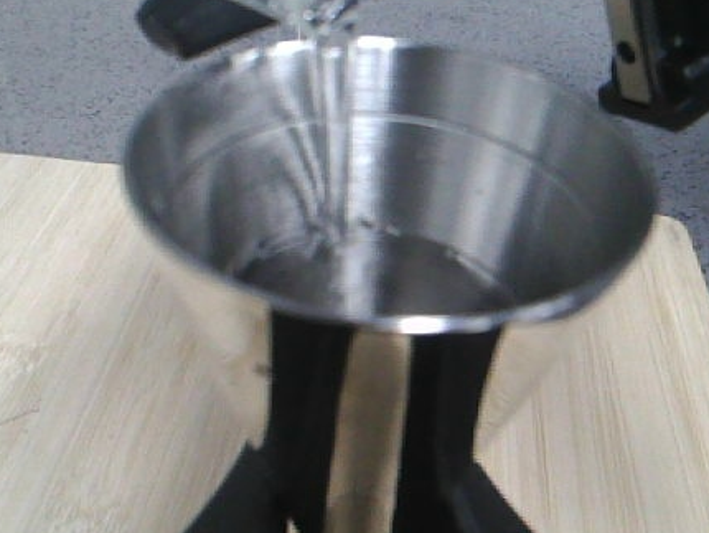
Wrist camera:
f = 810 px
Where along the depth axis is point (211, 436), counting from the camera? 21.6 cm
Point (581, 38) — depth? 46.2 cm
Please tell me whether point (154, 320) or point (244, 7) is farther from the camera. Point (154, 320)
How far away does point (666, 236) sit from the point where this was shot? 29.0 cm
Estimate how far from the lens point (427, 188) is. 9.3 cm
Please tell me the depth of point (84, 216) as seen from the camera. 28.5 cm
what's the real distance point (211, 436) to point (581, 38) 34.5 cm
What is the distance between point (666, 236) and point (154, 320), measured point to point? 18.0 cm
